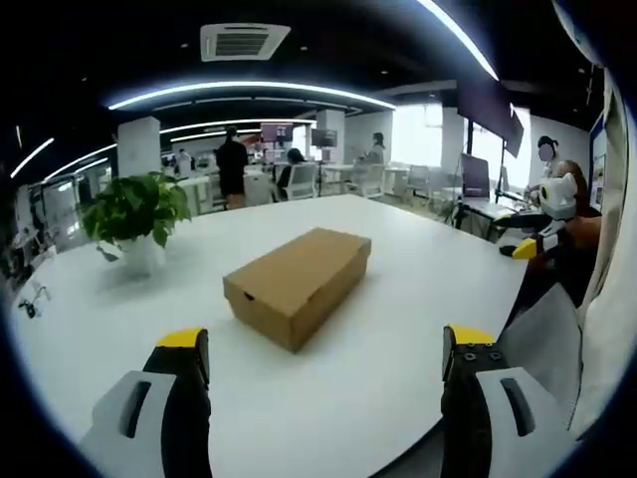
measured depth of the surface at (456, 119) = 371.1cm
the surface at (230, 100) to the surface at (261, 236) straight line = 522.6cm
the surface at (249, 281) to the surface at (456, 119) dist = 548.7cm
foreground pick, the surface at (180, 258) vs the surface at (249, 281) = the surface at (249, 281)
